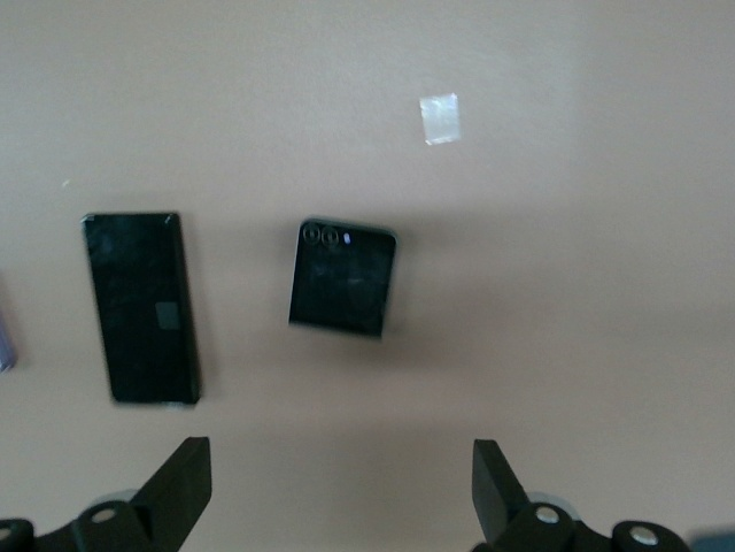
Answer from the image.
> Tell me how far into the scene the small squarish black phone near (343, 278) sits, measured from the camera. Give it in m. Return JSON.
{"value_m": 0.325}
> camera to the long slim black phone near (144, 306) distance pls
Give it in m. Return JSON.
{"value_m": 0.343}
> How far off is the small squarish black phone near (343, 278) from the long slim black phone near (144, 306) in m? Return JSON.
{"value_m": 0.158}
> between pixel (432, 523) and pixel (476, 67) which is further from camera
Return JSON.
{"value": "pixel (432, 523)"}
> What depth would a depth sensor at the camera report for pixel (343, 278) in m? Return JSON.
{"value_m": 0.325}
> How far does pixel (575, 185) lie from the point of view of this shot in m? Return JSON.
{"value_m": 0.312}
